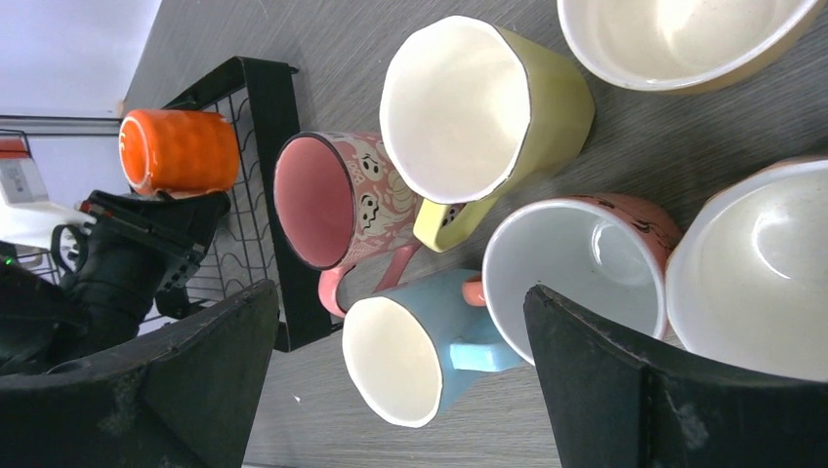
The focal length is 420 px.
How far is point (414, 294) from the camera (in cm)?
25.2
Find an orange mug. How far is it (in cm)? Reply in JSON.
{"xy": [177, 143], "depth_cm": 40.3}
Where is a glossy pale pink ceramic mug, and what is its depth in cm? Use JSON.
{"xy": [369, 199], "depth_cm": 24.5}
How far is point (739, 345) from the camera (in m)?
0.15
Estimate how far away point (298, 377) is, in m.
0.55
